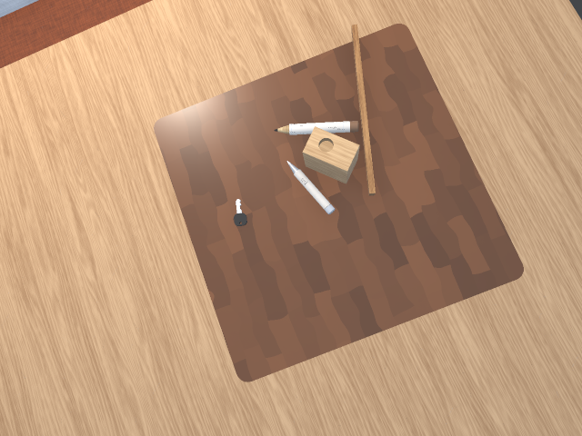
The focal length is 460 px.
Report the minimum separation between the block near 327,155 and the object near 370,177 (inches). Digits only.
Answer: 0.4
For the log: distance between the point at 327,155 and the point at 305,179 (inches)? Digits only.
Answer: 2.6
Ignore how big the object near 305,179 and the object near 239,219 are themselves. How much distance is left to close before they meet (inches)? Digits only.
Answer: 3.3
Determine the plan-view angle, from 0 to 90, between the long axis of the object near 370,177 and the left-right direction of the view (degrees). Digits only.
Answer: 86
